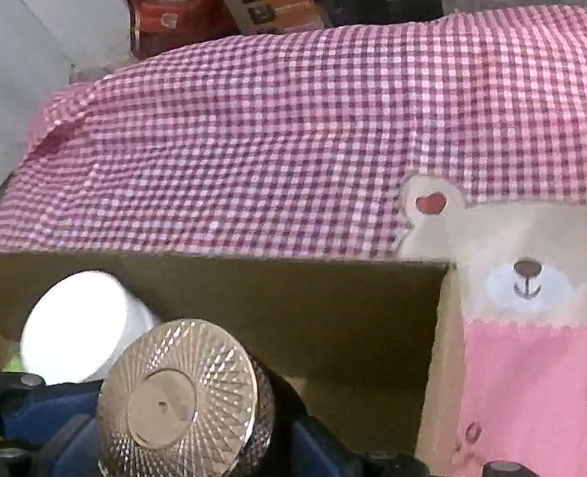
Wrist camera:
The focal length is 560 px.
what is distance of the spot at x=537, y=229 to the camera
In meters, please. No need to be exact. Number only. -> 0.29
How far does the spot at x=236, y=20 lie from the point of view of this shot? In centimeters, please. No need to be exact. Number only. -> 116
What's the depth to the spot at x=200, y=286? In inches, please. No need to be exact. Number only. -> 9
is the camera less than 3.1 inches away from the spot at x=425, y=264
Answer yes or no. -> No.
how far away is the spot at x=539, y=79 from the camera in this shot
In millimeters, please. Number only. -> 335
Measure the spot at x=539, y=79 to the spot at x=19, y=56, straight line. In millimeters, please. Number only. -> 1346
